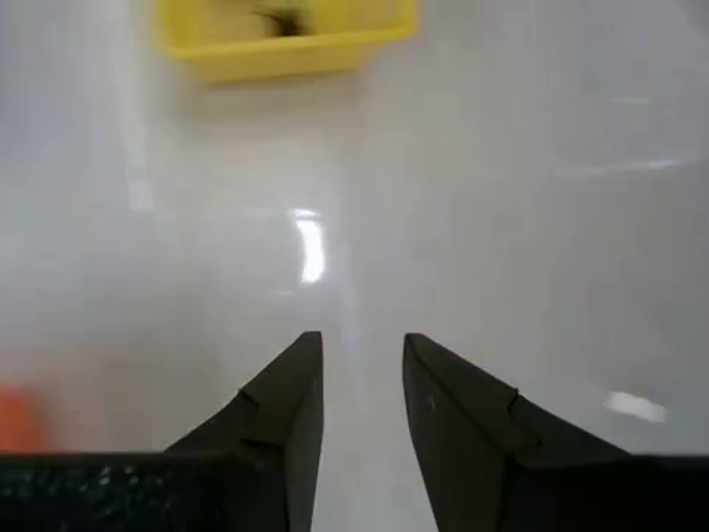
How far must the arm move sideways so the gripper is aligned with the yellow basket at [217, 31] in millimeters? Left by 64 mm.
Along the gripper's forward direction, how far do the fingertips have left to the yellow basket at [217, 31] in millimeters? 176 mm.
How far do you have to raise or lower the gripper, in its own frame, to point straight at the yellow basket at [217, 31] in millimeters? Up by 88 mm.
